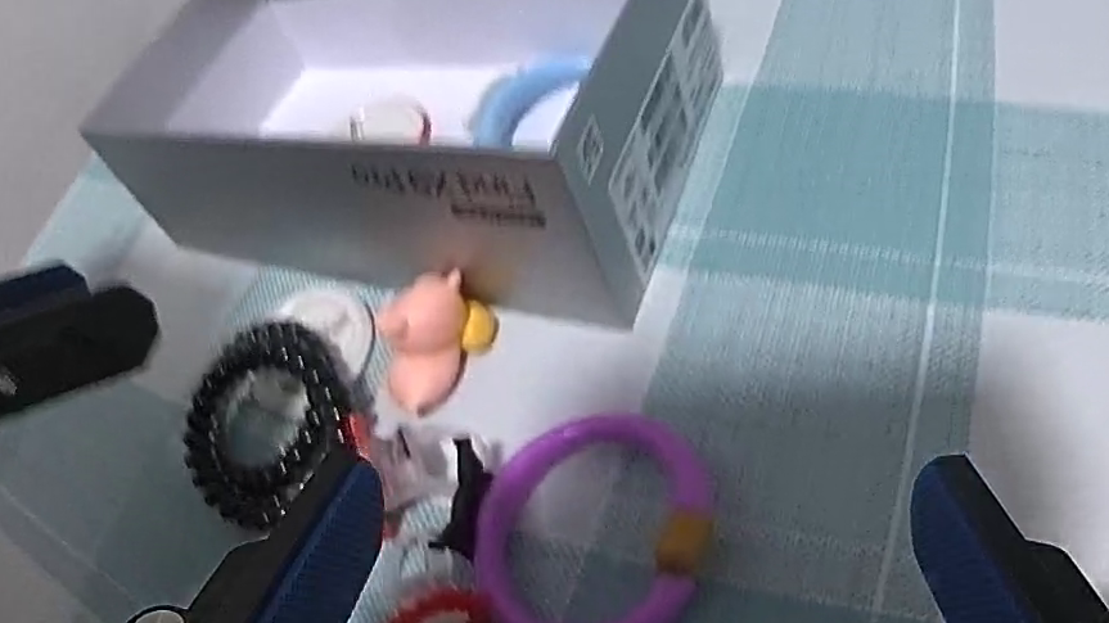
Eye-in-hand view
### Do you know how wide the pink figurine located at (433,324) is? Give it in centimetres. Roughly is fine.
3 centimetres wide.

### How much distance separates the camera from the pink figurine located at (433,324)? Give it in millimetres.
It's 186 millimetres away.

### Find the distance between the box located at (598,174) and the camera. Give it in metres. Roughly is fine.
Looks like 0.17 metres.

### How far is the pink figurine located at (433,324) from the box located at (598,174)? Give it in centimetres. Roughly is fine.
Roughly 6 centimetres in a straight line.

